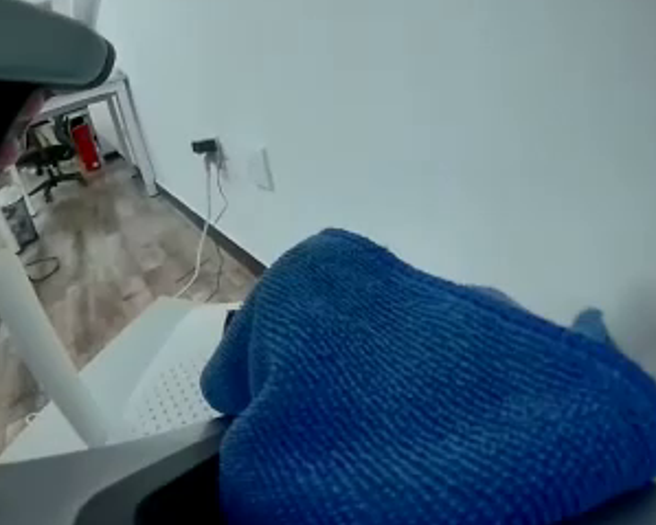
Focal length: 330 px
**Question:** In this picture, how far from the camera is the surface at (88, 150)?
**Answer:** The surface at (88, 150) sits about 2.928 m away.

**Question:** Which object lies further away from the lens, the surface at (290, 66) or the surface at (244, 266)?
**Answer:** The surface at (244, 266) is deeper.

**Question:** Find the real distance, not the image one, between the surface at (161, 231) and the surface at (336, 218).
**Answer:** About 1.162 m apart.

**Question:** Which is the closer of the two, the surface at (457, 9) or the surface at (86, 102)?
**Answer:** Closer: the surface at (457, 9)

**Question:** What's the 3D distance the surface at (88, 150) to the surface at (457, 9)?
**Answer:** Best guess: 3.843 m.

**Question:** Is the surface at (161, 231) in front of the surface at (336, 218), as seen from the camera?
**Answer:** No.

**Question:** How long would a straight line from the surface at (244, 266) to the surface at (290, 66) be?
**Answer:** Looks like 0.692 m.

